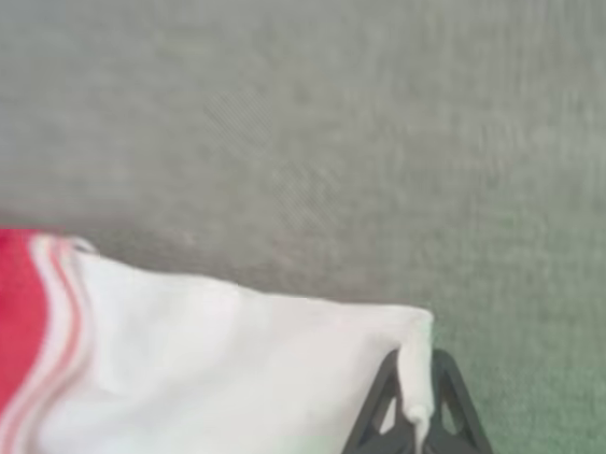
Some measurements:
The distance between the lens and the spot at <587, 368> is 10 cm.
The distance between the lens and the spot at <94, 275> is 13 cm.
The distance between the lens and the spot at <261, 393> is 11 cm.
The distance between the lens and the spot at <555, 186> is 11 cm.
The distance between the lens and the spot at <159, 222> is 14 cm.
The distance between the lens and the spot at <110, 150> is 14 cm.
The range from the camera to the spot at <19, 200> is 15 cm.
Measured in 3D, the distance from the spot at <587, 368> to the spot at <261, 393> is 7 cm.
